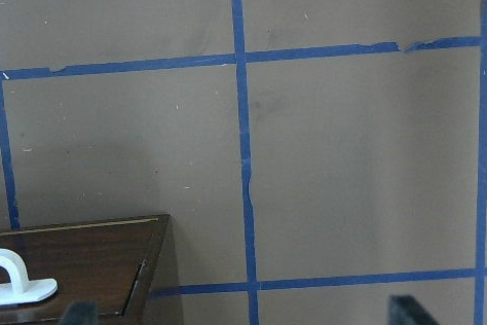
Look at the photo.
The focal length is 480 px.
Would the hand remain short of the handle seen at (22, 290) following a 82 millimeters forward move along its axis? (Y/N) Y
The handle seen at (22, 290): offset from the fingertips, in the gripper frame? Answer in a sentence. It's 140 millimeters to the left, 68 millimeters down and 165 millimeters forward.
